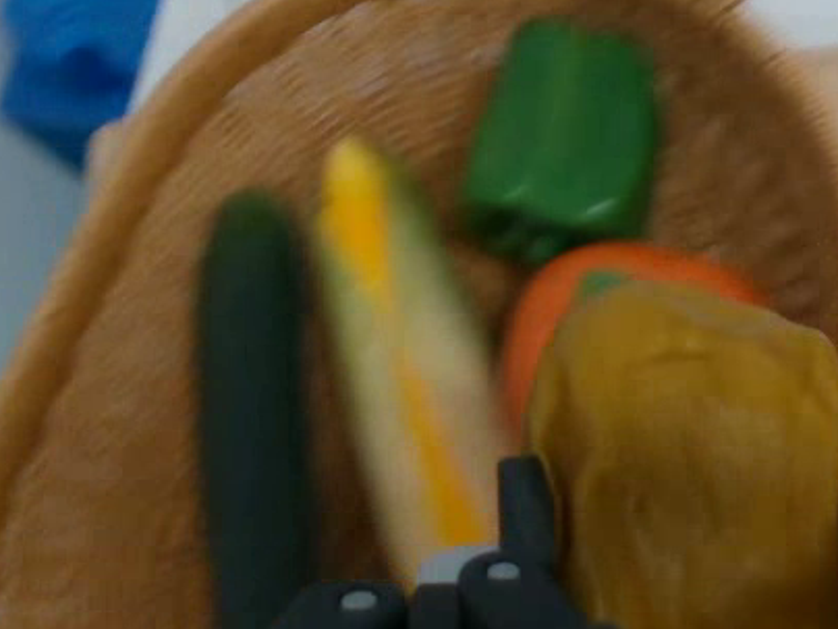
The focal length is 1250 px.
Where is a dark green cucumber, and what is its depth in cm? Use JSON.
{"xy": [249, 302], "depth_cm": 44.8}
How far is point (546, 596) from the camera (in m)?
0.139
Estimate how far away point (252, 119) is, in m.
0.473
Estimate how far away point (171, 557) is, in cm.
46.8
